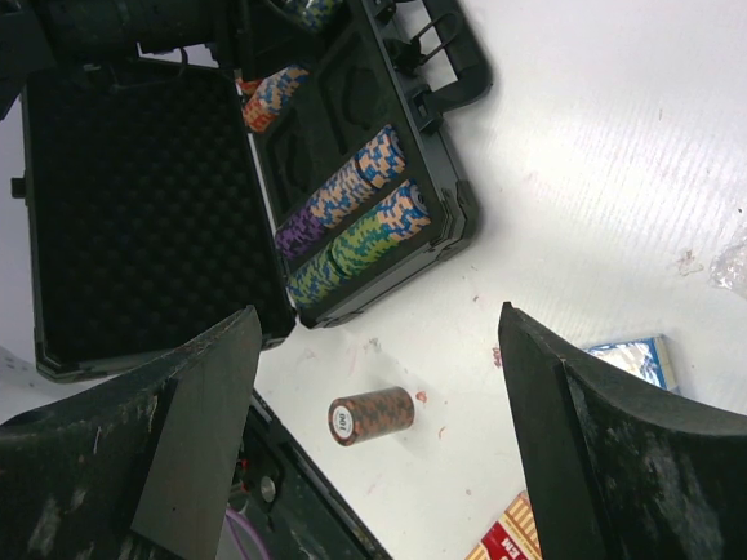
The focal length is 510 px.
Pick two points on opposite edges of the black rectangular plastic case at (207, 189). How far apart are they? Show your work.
Real size ≈ 40.3 cm
Edge pixels: (33, 270), (485, 61)
Apparent size = √((485 − 33)² + (270 − 61)²) = 498 px
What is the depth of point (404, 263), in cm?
40.2
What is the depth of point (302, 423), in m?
0.578
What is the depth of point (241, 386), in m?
0.132
